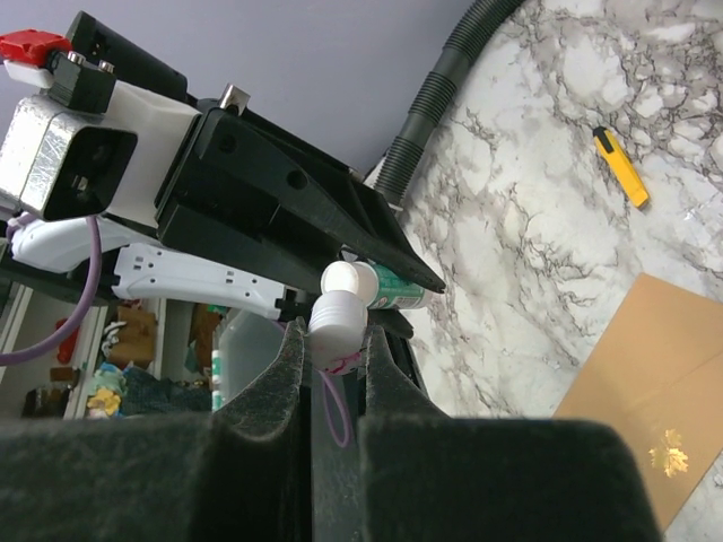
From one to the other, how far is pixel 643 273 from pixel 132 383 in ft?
7.092

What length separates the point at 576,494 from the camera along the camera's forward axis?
1.18 inches

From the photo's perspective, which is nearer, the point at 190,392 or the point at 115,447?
the point at 115,447

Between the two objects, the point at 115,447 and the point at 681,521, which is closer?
the point at 115,447

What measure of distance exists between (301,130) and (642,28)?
1.571 feet

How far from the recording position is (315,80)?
26.37 inches

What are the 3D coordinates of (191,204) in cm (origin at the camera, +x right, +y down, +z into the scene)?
(-7.7, -3.1, 19.7)

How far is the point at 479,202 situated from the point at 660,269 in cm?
22.6

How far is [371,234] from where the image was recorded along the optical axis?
20.5 cm

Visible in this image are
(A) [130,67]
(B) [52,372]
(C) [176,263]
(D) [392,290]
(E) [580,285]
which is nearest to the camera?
(D) [392,290]

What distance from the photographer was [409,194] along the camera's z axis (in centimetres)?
66.1

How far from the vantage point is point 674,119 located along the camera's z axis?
38.7 centimetres

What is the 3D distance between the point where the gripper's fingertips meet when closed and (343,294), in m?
0.013

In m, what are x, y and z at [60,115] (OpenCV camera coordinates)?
(-0.107, -0.055, 0.153)

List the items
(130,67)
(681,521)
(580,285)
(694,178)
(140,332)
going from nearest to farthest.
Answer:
(130,67)
(681,521)
(694,178)
(580,285)
(140,332)

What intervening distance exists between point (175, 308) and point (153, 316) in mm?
291

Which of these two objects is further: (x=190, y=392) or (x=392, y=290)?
(x=190, y=392)

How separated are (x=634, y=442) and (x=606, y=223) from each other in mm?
434

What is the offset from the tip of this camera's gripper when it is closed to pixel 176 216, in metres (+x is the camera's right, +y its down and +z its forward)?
(-0.076, -0.045, 0.042)

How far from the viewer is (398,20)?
629 millimetres

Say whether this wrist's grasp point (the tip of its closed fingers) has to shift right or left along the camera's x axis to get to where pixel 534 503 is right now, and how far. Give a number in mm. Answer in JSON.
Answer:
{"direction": "right", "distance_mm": 17}

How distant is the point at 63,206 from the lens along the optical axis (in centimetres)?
17.0

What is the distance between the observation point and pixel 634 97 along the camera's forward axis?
1.384 ft

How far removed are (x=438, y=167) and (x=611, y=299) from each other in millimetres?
314

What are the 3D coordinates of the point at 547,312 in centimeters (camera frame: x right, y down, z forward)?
(17.9, 3.7, 43.3)

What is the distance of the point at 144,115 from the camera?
18.9 centimetres

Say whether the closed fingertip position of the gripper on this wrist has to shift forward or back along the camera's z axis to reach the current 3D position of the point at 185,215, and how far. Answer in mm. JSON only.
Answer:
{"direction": "forward", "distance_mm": 43}
